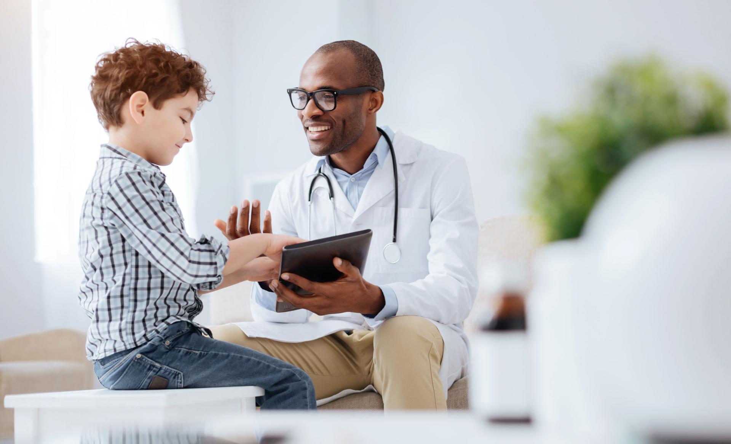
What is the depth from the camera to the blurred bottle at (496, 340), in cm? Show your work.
Edge pixels: (500, 260), (500, 422)
True size across the view ≈ 17.9 cm
Size in the image = 422 − 260 = 162 px
Focal length ≈ 1450 px
Depth = focal length × true size / size in the image = 1450 × 17.9 / 162 = 160.2 cm
